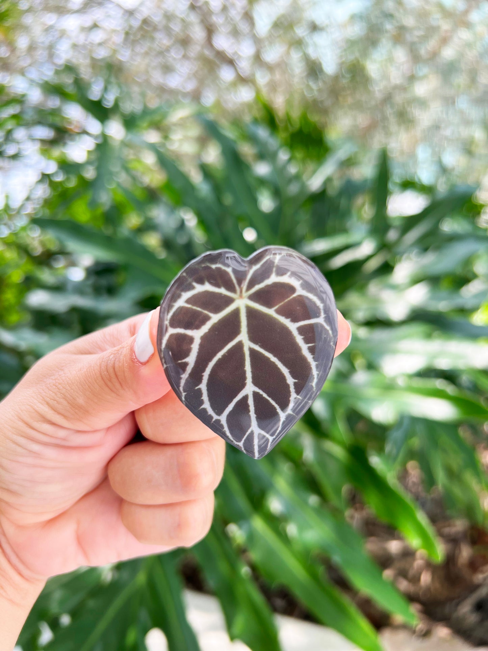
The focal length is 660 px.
The long strap-shaped leaf seen at <339, 547> is at a depth of 29 inches.
The blurred green leaf seen at <108, 247> lies at roughly 33 inches from the camera.
